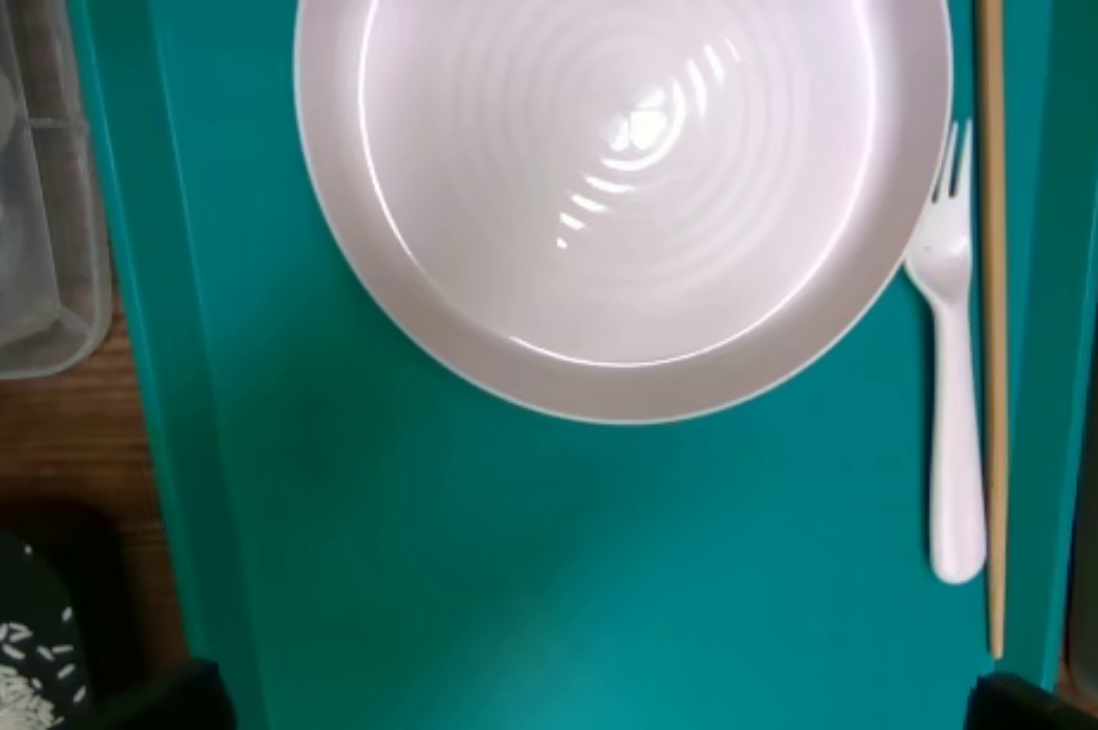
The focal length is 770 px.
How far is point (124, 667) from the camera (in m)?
0.250
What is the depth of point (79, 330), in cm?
22.7
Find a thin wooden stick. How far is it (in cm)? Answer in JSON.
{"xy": [992, 309], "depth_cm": 26.0}
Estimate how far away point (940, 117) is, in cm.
22.6
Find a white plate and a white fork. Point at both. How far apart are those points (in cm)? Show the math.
White plate: pixel (622, 193), depth ~ 23.7 cm
White fork: pixel (949, 378), depth ~ 25.9 cm
Difference across the image ~ 12.4 cm
Depth difference = 25.9 - 23.7 = 2.2 cm
Distance = sqrt(difference across the image**2 + depth difference**2) = sqrt(12.4**2 + 2.2**2) = 12.6 cm
